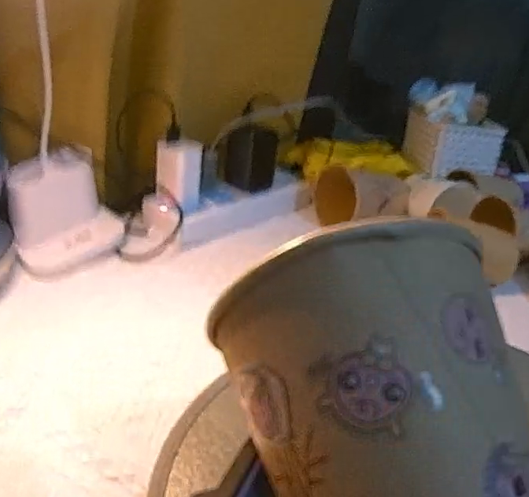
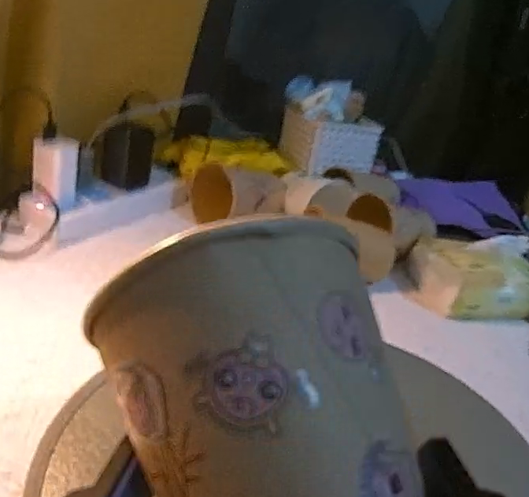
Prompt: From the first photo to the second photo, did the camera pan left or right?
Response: right

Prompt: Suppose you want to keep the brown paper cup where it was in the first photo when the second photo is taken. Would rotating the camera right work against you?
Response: yes

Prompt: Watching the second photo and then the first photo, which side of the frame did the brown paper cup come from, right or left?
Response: left

